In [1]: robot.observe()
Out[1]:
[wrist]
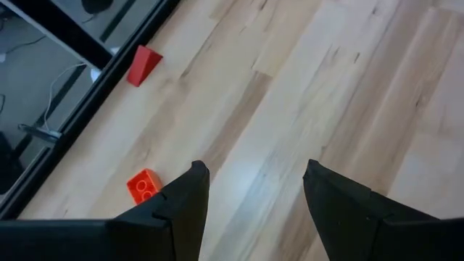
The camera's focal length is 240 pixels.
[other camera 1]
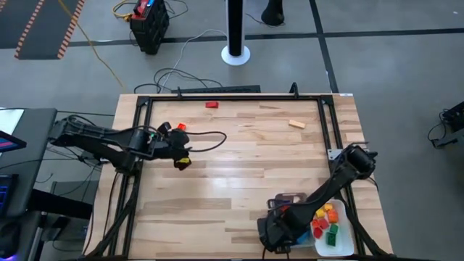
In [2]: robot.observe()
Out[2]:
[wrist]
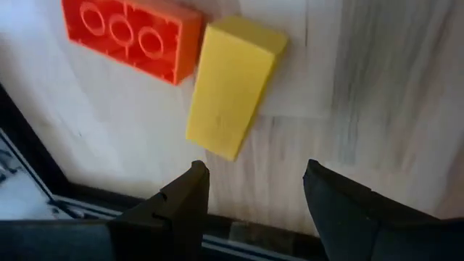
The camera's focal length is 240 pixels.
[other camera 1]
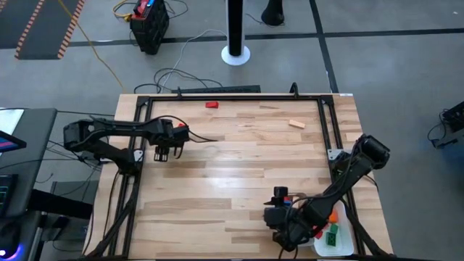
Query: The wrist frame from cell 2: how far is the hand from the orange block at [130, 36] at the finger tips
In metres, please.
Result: approximately 0.088 m
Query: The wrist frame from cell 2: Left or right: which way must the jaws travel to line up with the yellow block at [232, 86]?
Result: left
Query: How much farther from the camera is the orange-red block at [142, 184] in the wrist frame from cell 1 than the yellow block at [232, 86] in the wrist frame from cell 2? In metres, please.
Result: 0.193 m
